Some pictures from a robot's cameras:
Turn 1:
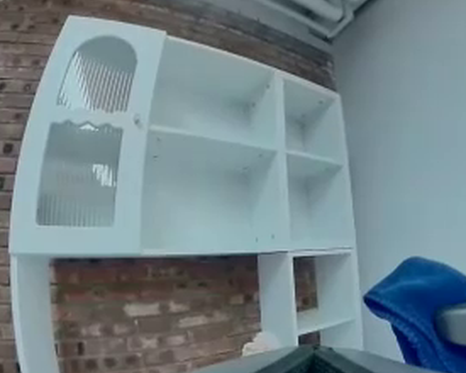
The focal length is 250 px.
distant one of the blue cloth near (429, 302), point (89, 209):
point (89, 209)
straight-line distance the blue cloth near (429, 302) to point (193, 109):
98 centimeters
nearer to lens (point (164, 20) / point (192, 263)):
point (192, 263)
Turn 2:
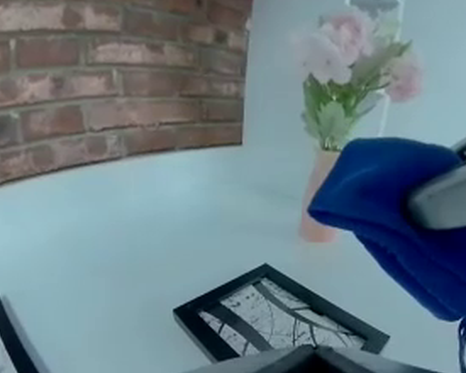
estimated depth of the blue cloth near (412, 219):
11 centimeters
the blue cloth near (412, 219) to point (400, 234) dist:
1 centimeter
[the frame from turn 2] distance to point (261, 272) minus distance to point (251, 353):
9 centimeters
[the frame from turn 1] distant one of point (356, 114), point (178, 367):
point (356, 114)
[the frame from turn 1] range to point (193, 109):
99 centimeters
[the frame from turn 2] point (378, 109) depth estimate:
58 centimeters
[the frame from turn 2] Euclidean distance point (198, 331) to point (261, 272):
10 centimeters
